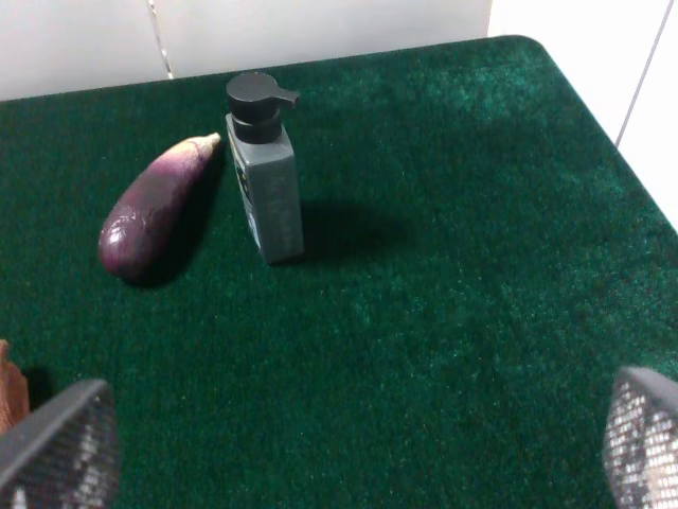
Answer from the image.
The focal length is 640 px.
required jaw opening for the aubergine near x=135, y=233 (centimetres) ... 4.2
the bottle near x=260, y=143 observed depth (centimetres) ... 42.7
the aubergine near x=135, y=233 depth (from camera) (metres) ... 0.466
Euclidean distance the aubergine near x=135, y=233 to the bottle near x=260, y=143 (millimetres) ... 118
